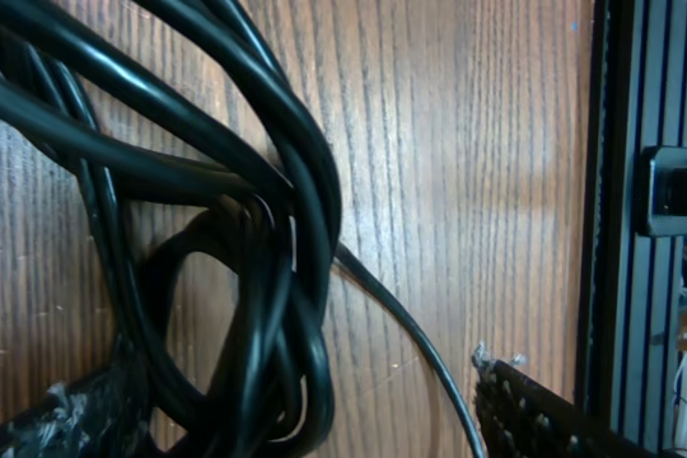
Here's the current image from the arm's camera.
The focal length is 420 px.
If the end effector should aim straight at the black rail near [636, 102], what in-plane move is needed (m)? Count left and down as positive. If something is missing from the image, reply "not visible".
Answer: (-0.16, -0.04)
